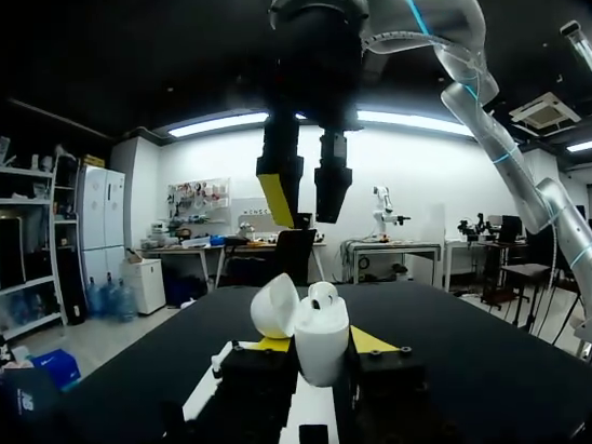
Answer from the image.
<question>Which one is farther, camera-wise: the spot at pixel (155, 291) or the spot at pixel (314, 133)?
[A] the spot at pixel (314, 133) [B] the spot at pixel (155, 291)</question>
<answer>[A] the spot at pixel (314, 133)</answer>
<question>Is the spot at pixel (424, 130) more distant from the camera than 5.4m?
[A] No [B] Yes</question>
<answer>[A] No</answer>
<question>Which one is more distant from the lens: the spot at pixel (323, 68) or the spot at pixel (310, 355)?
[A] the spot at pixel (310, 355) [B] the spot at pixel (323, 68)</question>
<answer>[B] the spot at pixel (323, 68)</answer>
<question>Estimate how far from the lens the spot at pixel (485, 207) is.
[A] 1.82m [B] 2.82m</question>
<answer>[B] 2.82m</answer>
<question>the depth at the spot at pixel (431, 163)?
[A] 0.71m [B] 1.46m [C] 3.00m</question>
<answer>[C] 3.00m</answer>
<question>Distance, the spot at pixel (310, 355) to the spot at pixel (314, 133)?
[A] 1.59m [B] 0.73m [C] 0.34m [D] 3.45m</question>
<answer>[D] 3.45m</answer>
